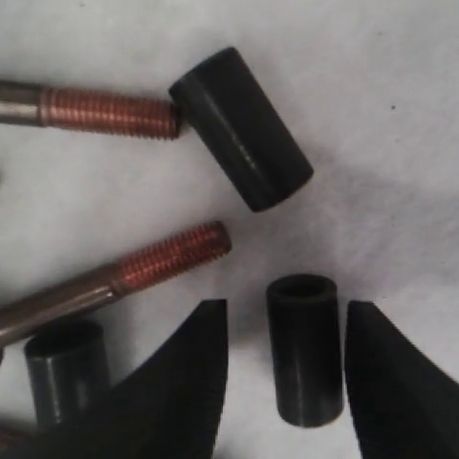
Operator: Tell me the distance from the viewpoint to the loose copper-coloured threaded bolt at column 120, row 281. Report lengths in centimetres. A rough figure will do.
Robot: 11
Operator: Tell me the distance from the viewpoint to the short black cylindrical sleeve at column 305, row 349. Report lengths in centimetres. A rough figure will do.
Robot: 11
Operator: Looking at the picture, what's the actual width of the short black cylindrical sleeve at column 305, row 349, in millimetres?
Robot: 17
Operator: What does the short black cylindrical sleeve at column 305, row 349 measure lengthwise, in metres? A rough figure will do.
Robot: 0.04
